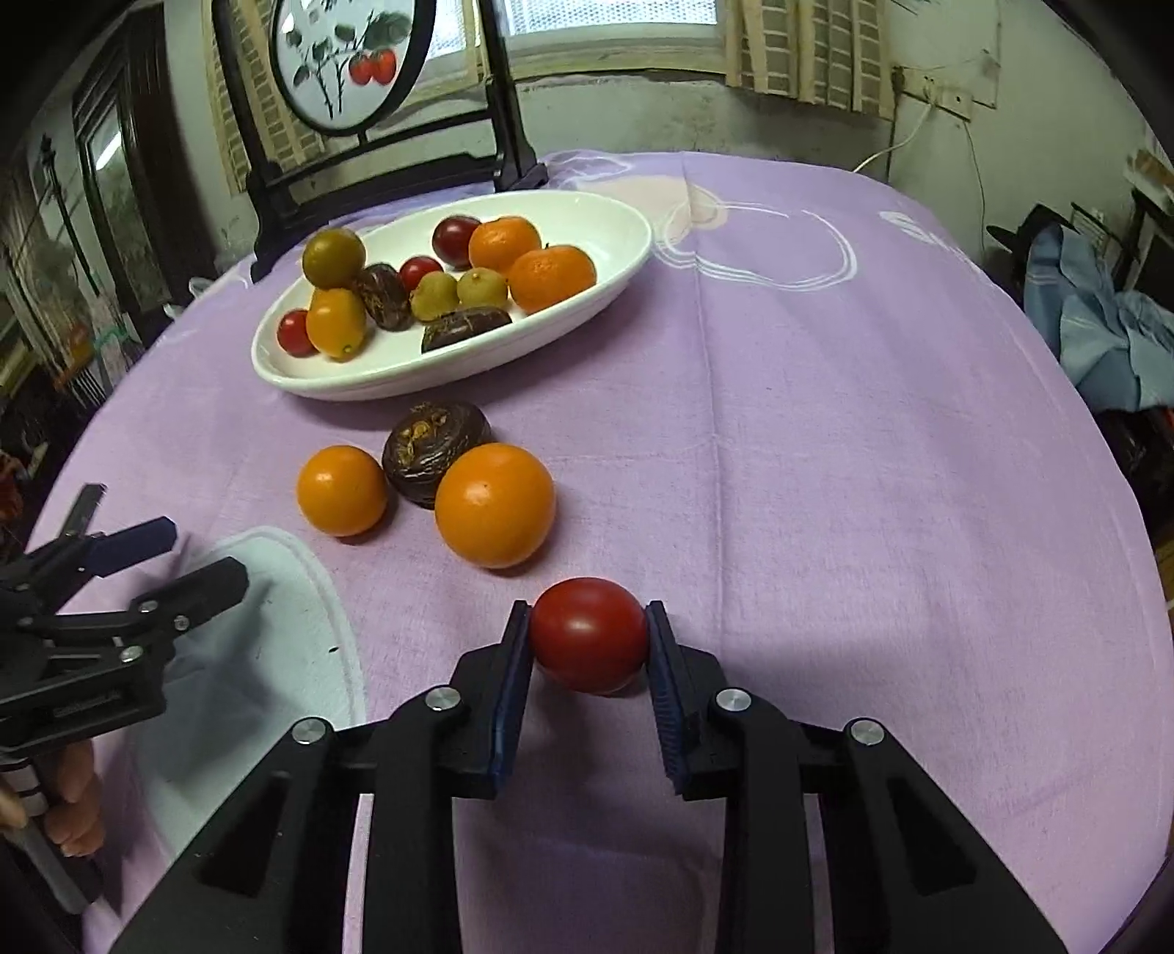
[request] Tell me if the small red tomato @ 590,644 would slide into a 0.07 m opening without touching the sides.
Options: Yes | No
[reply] Yes
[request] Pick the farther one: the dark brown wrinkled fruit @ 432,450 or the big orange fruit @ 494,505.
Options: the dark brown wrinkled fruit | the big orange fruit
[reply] the dark brown wrinkled fruit
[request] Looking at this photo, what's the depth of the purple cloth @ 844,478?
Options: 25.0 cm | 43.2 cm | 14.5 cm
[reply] 14.5 cm
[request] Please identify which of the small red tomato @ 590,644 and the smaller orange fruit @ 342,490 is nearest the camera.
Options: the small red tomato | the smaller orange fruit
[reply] the small red tomato
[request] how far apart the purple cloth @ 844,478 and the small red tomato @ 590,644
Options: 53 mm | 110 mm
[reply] 110 mm
